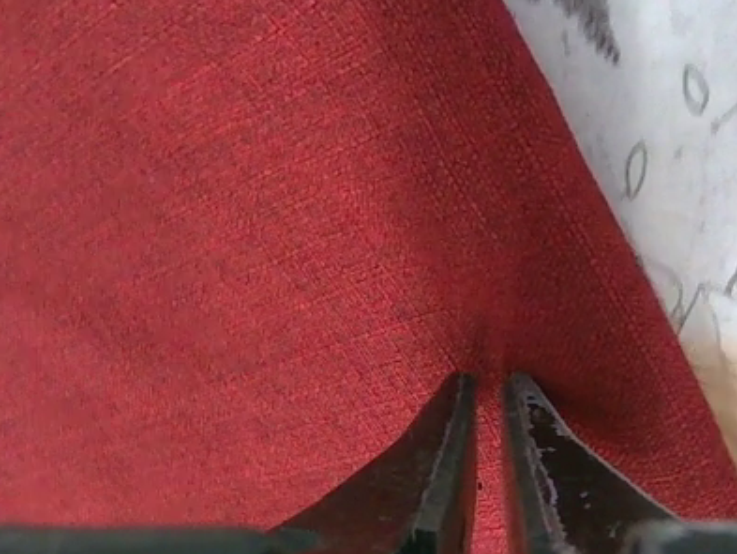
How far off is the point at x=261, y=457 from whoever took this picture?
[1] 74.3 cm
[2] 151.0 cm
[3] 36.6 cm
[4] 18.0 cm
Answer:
4
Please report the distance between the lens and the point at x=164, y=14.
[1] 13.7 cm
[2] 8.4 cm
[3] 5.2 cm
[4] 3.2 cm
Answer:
1
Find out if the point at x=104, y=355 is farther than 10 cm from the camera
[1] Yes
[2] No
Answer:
1
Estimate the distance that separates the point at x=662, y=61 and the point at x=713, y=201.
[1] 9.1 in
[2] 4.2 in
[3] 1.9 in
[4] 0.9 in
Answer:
4
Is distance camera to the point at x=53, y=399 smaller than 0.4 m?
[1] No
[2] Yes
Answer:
2
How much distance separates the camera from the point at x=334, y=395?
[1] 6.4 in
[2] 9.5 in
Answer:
1
